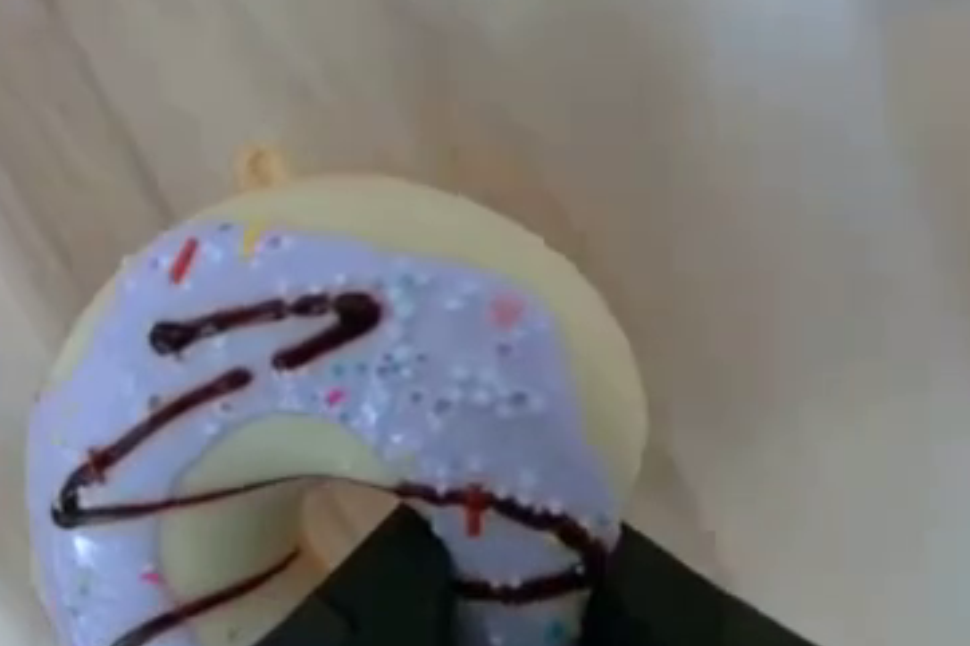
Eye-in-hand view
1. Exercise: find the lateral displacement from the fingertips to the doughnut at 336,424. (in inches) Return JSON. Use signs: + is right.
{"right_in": -0.7}
